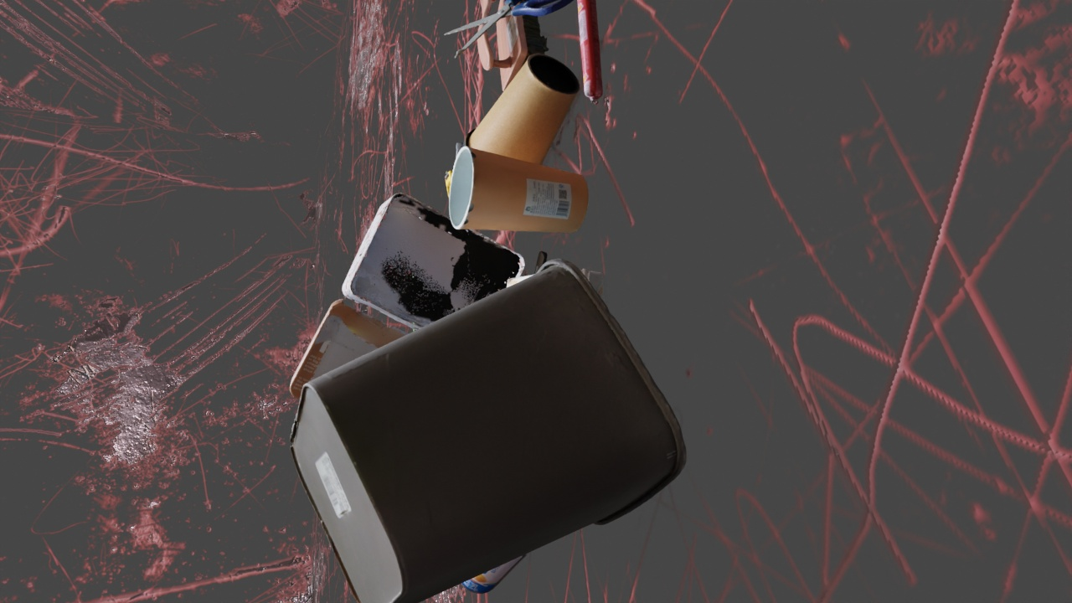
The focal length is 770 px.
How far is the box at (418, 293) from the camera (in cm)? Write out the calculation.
Edge pixels: (290, 383), (523, 258)
Physical span ≈ 30.7 cm
Apparent span = √((523 - 290)² + (383 - 258)²) = 264 px
Distance = focal length · physical span / apparent span = 770 · 30.7 / 264 = 89.5 cm
